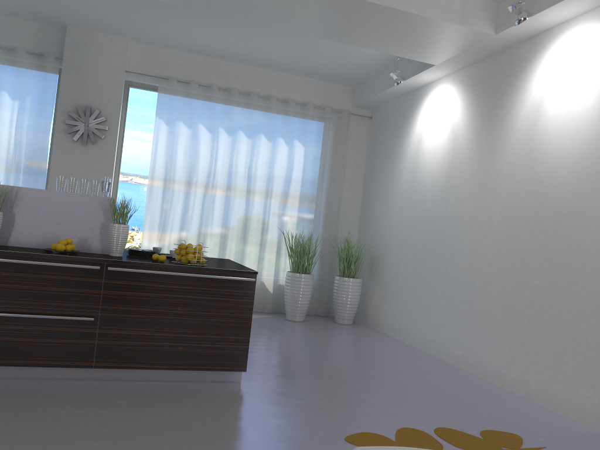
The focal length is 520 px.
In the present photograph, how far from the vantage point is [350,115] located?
7.94 m

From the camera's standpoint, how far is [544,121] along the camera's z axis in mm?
4511

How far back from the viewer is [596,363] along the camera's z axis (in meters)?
3.76

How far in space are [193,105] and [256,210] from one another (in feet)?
5.54

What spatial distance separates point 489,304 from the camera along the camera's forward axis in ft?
16.2

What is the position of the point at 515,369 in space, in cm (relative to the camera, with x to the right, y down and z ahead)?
(188, 125, 451)

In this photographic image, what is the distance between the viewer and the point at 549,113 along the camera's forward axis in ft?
14.7

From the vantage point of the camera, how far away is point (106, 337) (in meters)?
3.63

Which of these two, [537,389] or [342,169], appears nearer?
[537,389]

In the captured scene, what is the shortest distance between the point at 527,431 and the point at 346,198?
4.83 m

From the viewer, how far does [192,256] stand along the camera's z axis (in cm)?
390

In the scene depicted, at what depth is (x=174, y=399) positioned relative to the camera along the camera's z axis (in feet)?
11.2

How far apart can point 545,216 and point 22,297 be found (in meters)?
4.06

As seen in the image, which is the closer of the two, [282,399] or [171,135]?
[282,399]

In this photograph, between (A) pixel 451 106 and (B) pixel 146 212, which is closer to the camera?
(A) pixel 451 106

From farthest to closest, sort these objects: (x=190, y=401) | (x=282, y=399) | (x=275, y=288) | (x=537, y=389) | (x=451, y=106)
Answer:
(x=275, y=288) → (x=451, y=106) → (x=537, y=389) → (x=282, y=399) → (x=190, y=401)

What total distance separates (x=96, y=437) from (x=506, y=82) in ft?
15.1

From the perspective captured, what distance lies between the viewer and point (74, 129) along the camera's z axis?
6.57m

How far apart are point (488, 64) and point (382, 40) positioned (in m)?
1.14

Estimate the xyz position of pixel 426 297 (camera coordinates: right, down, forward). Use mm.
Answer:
(1453, 833, 5981)

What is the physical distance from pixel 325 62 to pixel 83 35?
10.3 feet

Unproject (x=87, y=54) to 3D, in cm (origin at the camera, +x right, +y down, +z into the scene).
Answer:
(-273, -218, 666)

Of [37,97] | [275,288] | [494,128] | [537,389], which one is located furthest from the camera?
[275,288]
